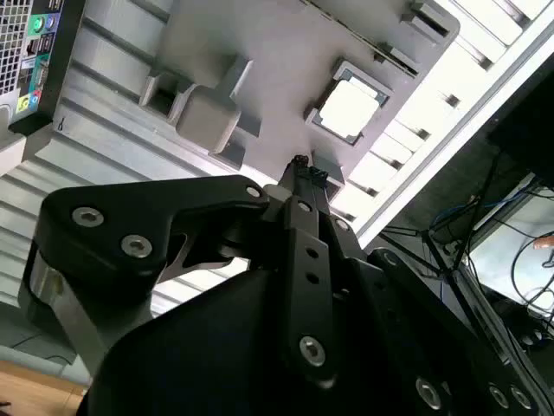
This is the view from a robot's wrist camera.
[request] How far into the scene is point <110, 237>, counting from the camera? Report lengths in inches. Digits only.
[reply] 2.8
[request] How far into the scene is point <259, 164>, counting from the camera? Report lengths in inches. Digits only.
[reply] 14.1
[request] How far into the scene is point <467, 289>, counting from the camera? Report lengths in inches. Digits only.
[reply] 42.5
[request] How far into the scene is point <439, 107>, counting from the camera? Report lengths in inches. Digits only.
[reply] 12.9
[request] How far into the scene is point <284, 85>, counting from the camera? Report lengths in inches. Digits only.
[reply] 12.3
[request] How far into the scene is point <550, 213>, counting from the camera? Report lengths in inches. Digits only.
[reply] 48.1
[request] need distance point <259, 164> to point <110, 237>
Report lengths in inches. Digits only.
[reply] 11.4
